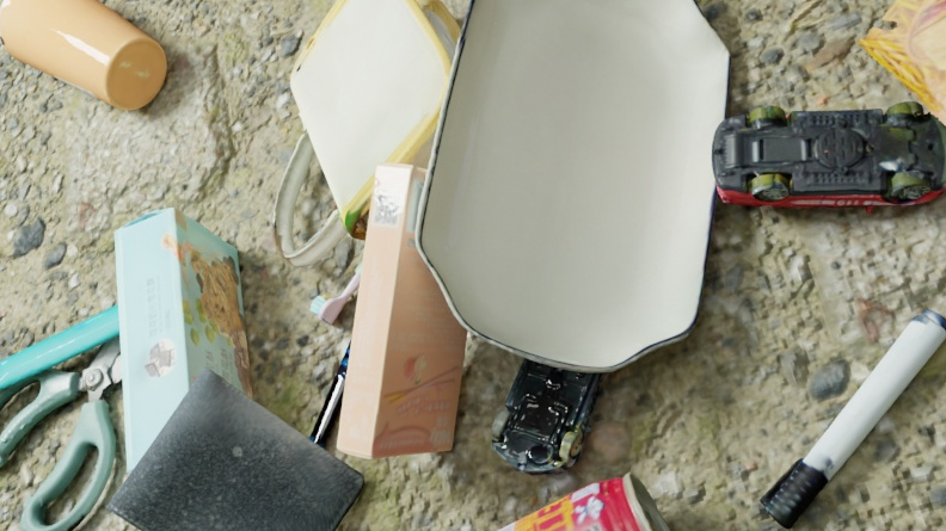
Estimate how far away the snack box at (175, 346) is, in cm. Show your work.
Endpoints: (125, 224), (137, 465)
True size ≈ 15.5 cm
Apparent size = √((137 - 125)² + (465 - 224)²) = 241 px
Focal length ≈ 1100 px
Distance = focal length × true size / apparent size = 1100 × 15.5 / 241 = 70.7 cm
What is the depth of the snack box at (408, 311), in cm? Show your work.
Endpoints: (423, 171), (380, 459)
True size ≈ 16.2 cm
Apparent size = √((423 - 380)² + (459 - 171)²) = 291 px
Distance = focal length × true size / apparent size = 1100 × 16.2 / 291 = 61.2 cm
